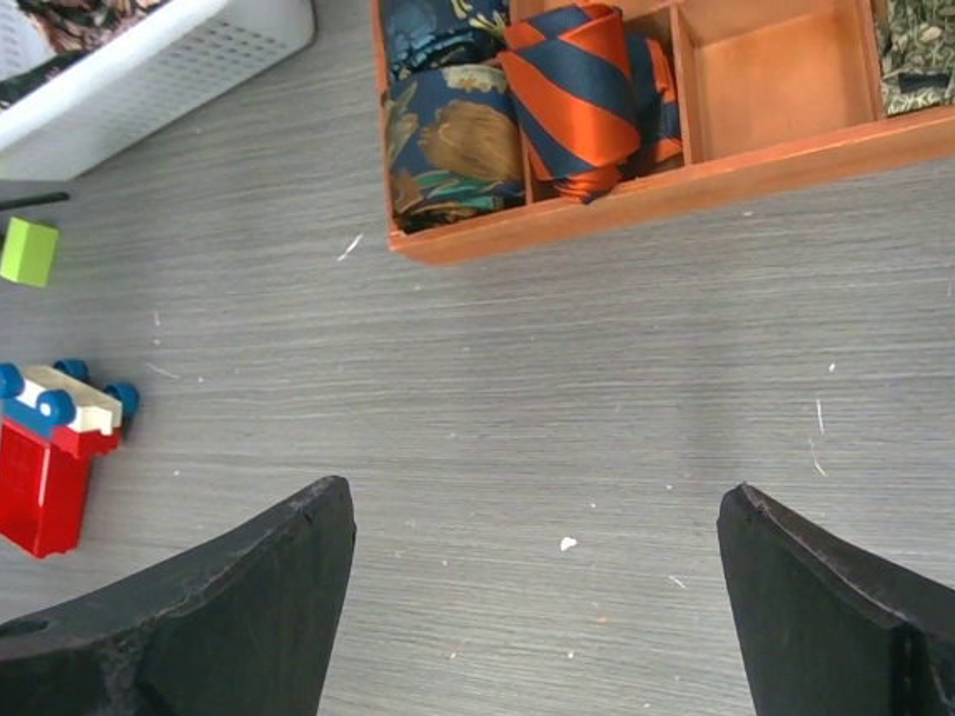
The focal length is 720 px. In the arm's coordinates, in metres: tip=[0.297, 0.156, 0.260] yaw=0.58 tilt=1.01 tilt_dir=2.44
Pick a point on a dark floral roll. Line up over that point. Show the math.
Dark floral roll: at (451, 129)
Spot straight below the gripper: (734, 475)
Gap right in the image ≈ -0.124 m
Gap up in the image ≈ 0.174 m
Image right, in the arm's axes = (cos(yaw), sin(yaw)) = (cos(0.58), sin(0.58)) = (0.836, 0.548)
Image up, in the arm's axes = (-sin(yaw), cos(yaw)) = (-0.548, 0.836)
Move = gap right × image right + gap up × image up = -0.124 × (0.836, 0.548) + 0.174 × (-0.548, 0.836) = (-0.199, 0.078) m
New position = tip + move = (0.297, 0.156) + (-0.199, 0.078) = (0.098, 0.234) m
Distance to move = √((-0.199)² + 0.078²) = 0.214 m
Lined up before moving (within 0.02 m)? 0.214 ≥ 0.02, so no
